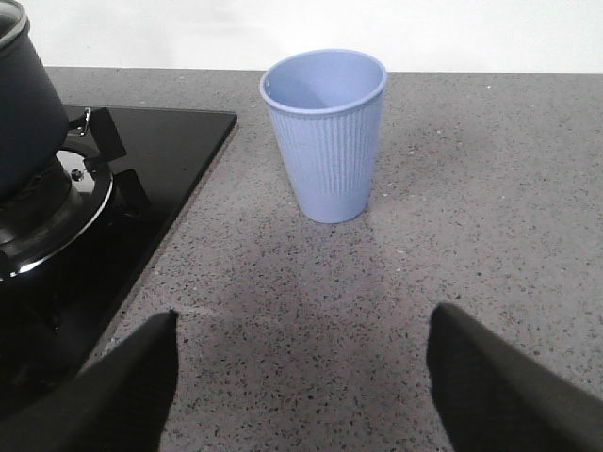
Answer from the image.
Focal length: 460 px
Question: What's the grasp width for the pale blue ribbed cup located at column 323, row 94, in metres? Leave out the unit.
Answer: 0.069

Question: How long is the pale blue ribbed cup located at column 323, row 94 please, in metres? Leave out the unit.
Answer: 0.121

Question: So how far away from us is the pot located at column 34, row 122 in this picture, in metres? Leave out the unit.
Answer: 0.322

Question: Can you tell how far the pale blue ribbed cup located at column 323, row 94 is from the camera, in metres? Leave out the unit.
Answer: 0.339

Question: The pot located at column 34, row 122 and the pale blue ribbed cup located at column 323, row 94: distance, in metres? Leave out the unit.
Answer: 0.203

